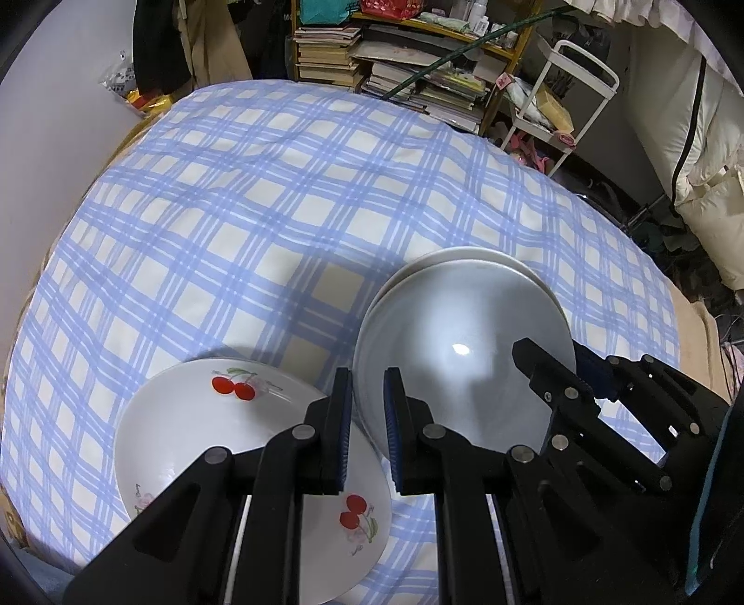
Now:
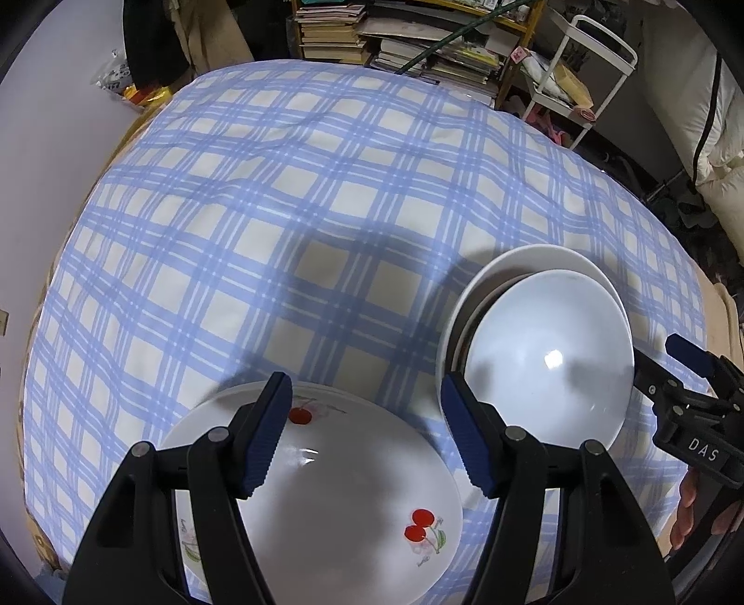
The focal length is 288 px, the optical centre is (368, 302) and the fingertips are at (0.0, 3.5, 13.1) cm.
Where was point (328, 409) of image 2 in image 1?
[267, 385]
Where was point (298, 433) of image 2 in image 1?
[242, 407]
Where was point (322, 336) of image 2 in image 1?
[272, 325]
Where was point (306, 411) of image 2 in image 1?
[249, 387]
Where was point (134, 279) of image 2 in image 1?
[121, 268]
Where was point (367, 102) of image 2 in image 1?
[339, 124]
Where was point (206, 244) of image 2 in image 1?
[184, 241]
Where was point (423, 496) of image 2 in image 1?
[356, 482]
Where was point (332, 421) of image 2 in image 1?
[271, 397]
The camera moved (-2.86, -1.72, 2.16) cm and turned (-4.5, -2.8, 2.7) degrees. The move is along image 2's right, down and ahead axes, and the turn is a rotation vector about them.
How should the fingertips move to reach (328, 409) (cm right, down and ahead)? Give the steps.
Match in image 1: (267, 385)
Lens distortion: small
With the camera's turn undone = (267, 385) rotated by (4.5, 2.8, -2.7) degrees = (288, 364)
Parallax in y = 364 - 409 = -45 px
Pixels from centre = 364 - 302 = 62 px
Depth = (focal length · move down - pixels from centre · move ahead) / parallax = (288 · (-1.72) - 62 · 2.16) / (-45) = (-495.36 - 133.92) / (-45) = -629.28 / (-45) = 14.0 cm
Right of the camera ≈ -2.0 cm
Down from the camera ≈ 5.5 cm
Offset = (right, down, depth) - fingertips = (-2.0, 5.5, 14.0) - (0.0, 3.5, 13.1) = (-2.0, 2.0, 0.9) cm
Is that point where the fingertips would close? no
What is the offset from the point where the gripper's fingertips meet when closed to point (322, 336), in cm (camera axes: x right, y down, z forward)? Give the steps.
Match in image 1: (272, 325)
Lens distortion: too large to triangulate
Depth by eye ≈ 17.6 cm
Right of the camera = (x - centre x) · depth / focal length = (322 - 368) · 17.6 / 288 = -2.8 cm
Down from the camera = (y - centre y) · depth / focal length = (336 - 302) · 17.6 / 288 = 2.1 cm
Offset = (right, down, depth) - fingertips = (-2.8, 2.1, 17.6) - (0.0, 3.5, 13.1) = (-2.8, -1.4, 4.5) cm
Is that point where the fingertips would close? no
